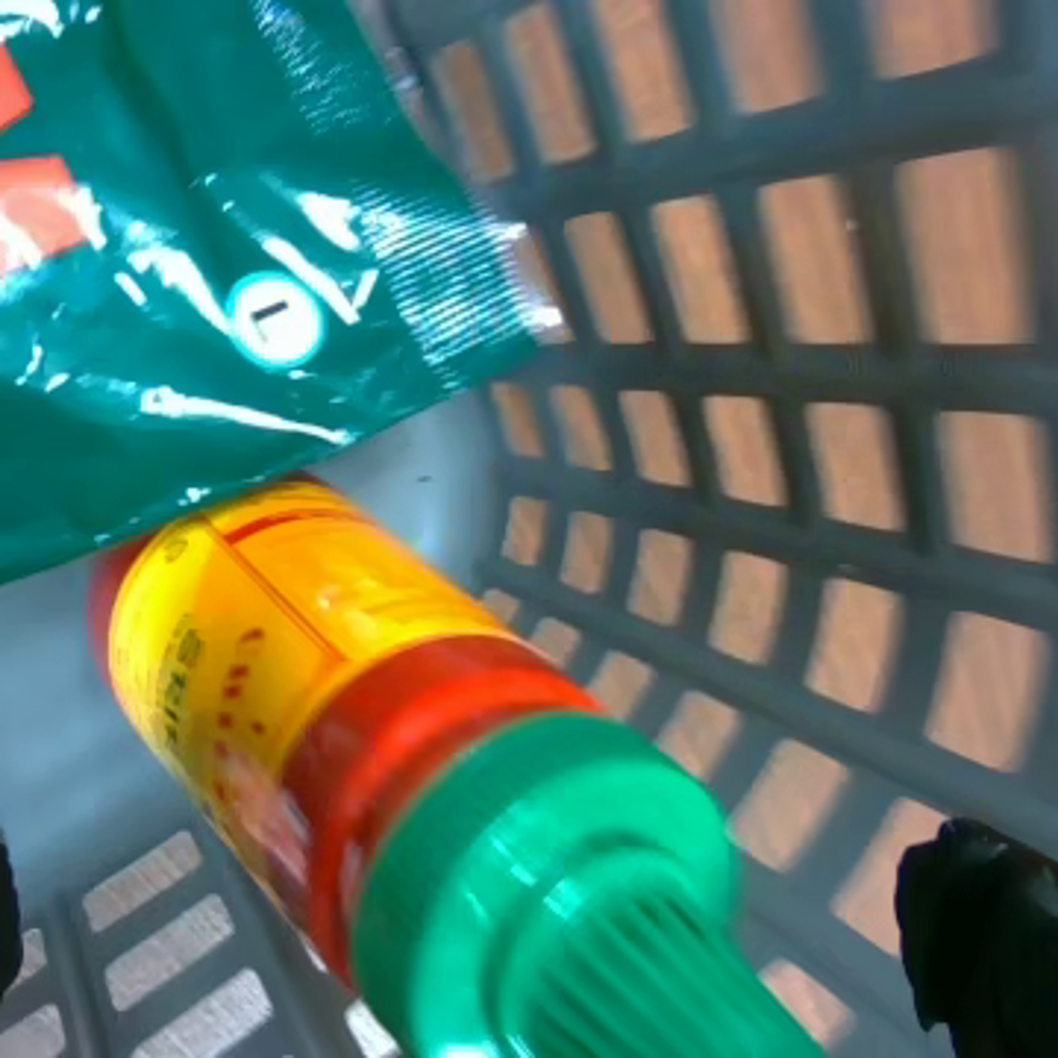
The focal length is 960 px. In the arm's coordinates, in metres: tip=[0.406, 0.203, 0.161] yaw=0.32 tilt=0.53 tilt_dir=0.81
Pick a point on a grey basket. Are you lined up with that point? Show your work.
Grey basket: pixel (903, 659)
Spot straight below the gripper: (462, 868)
Error right in the image ≈ 0.092 m
Error up in the image ≈ 0.001 m
Image right, in the arm's axes = (cos(yaw), sin(yaw)) = (cos(0.32), sin(0.32)) = (0.949, 0.315)
Image up, in the arm's axes = (-sin(yaw), cos(yaw)) = (-0.315, 0.949)
Move = error right * image right + error up * image up = 0.092 * (0.949, 0.315) + 0.001 * (-0.315, 0.949) = (0.087, 0.030) m
Target = tip + move = (0.406, 0.203) + (0.087, 0.030) = (0.493, 0.233) m
Length of the move = sqrt(0.087^2 + 0.030^2) = 0.092 m
Lined up (within 0.02 m)? 0.092 >= 0.02, so no
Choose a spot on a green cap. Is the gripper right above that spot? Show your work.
Green cap: pixel (545, 912)
Spot straight below the gripper: (462, 868)
Error right in the image ≈ 0.005 m
Error up in the image ≈ -0.001 m
Image right, in the arm's axes = (cos(yaw), sin(yaw)) = (cos(0.32), sin(0.32)) = (0.949, 0.315)
Image up, in the arm's axes = (-sin(yaw), cos(yaw)) = (-0.315, 0.949)
Move = error right * image right + error up * image up = 0.005 * (0.949, 0.315) + (-0.001) * (-0.315, 0.949) = (0.005, 0.001) m
Target = tip + move = (0.406, 0.203) + (0.005, 0.001) = (0.411, 0.204) m
Length of the move = sqrt(0.005^2 + 0.001^2) = 0.005 m
Lined up (within 0.02 m)? 0.005 < 0.02, so yes
